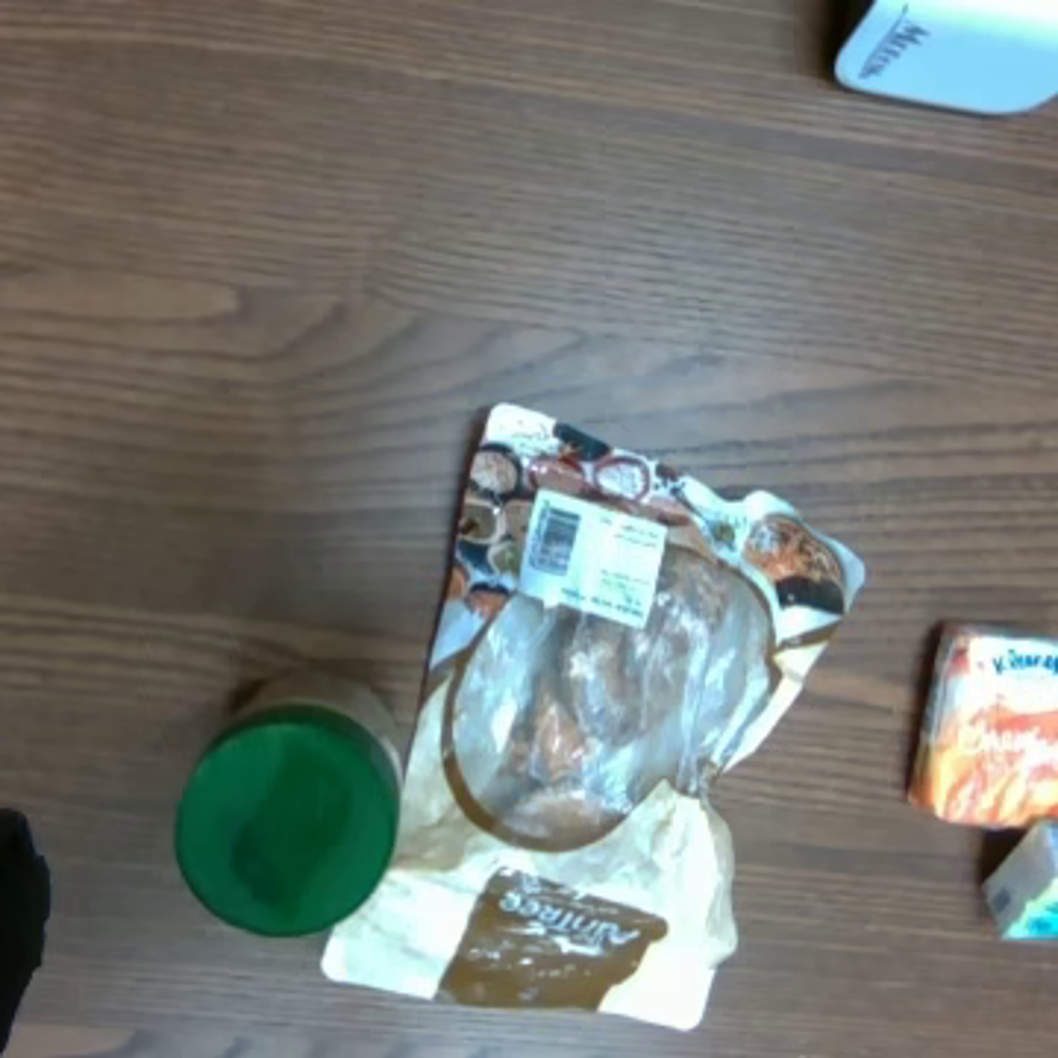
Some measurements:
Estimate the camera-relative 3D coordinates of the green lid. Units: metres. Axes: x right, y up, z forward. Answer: -0.066, -0.077, 0.282
